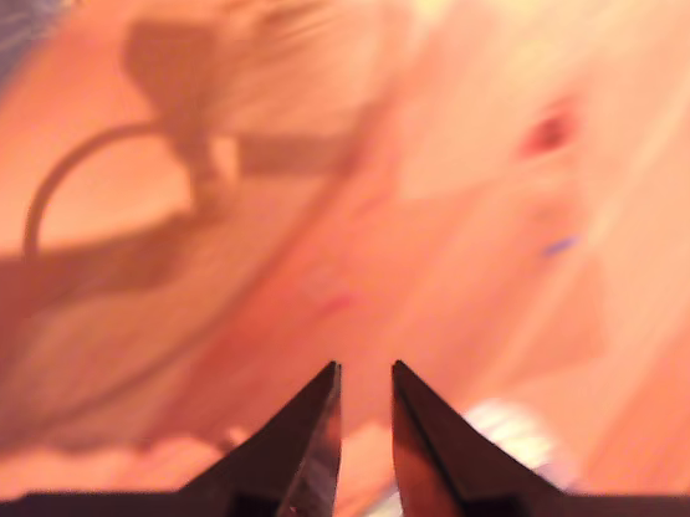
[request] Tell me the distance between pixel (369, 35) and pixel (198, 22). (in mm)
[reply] 52
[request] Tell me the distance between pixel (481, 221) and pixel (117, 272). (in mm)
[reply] 117
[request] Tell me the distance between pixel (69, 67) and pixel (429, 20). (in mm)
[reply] 109
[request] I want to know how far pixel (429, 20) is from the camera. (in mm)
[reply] 181
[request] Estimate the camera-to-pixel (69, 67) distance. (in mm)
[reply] 161
